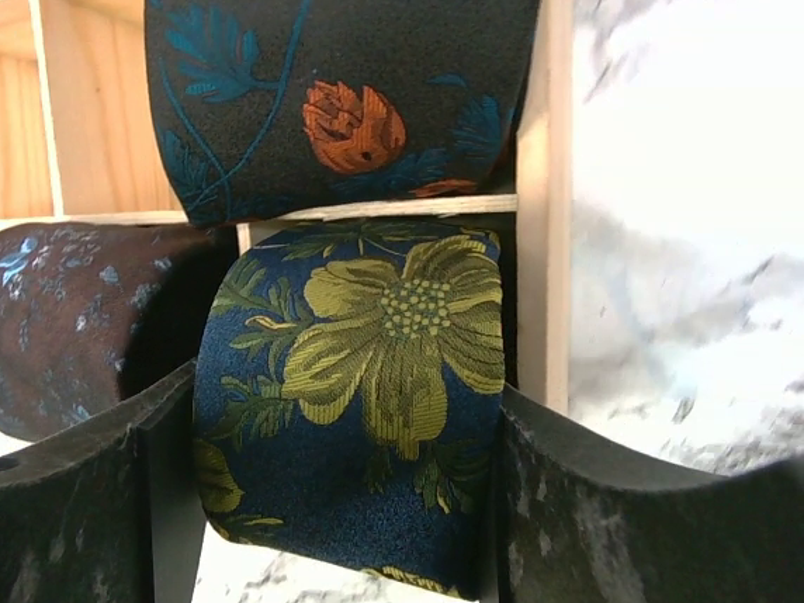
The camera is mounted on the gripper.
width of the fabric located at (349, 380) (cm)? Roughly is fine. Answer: 6 cm
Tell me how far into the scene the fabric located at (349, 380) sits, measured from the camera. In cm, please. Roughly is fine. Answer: 10 cm
